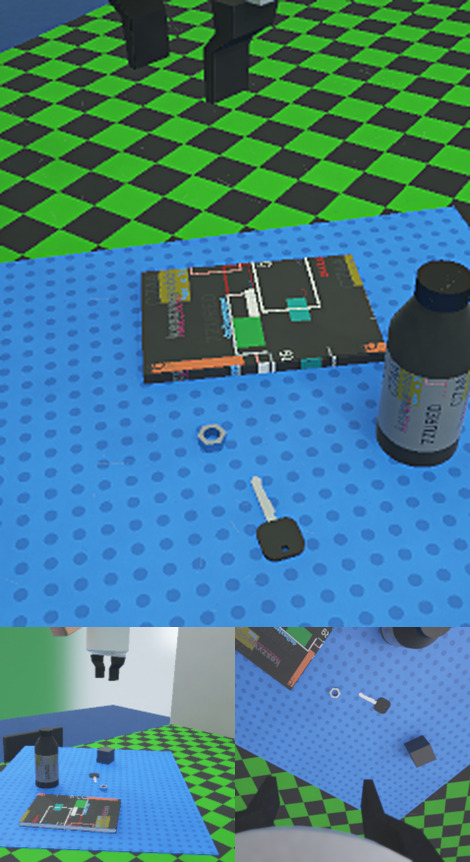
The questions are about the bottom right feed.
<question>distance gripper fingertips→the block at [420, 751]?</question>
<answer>About 27.4 cm straight-line.</answer>
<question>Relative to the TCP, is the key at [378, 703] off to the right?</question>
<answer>Yes.</answer>
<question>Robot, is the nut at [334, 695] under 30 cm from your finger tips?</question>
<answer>Yes.</answer>
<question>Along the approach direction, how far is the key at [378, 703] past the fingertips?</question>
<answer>Roughly 24.1 cm.</answer>
